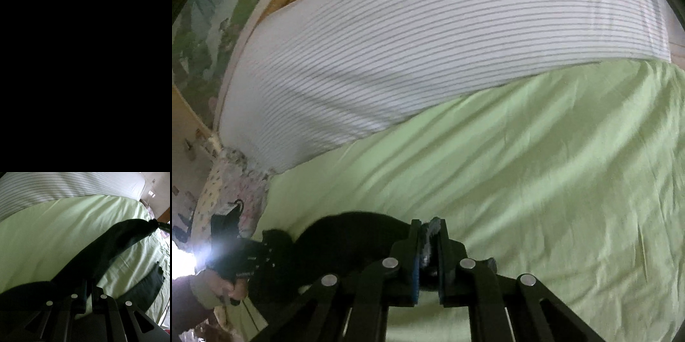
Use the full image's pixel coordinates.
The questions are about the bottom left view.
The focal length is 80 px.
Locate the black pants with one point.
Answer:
(103,252)

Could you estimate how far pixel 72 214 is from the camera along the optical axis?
23.6 cm

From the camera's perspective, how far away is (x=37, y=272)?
160mm

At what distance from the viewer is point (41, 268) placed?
0.167 m

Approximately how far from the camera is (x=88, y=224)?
252 mm

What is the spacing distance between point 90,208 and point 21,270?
0.306 meters

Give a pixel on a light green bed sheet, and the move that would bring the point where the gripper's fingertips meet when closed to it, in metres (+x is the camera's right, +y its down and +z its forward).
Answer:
[38, 237], offset (-0.125, -0.089, 0.050)

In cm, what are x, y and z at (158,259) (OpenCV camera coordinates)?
(38.8, 0.6, 30.2)

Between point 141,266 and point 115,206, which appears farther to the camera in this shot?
point 115,206

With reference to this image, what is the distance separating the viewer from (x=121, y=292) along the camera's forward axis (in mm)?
209

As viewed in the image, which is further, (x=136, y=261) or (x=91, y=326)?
(x=136, y=261)

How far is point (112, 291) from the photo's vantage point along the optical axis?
20.5cm

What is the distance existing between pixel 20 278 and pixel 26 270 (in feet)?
0.085

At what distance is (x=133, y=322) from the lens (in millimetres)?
36

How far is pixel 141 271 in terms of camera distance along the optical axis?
0.248 metres

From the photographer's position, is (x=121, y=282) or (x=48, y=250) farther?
(x=121, y=282)

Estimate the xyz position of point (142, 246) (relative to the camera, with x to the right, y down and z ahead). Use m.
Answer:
(0.254, -0.050, 0.296)

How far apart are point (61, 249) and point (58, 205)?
0.162 m

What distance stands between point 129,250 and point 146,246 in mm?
131
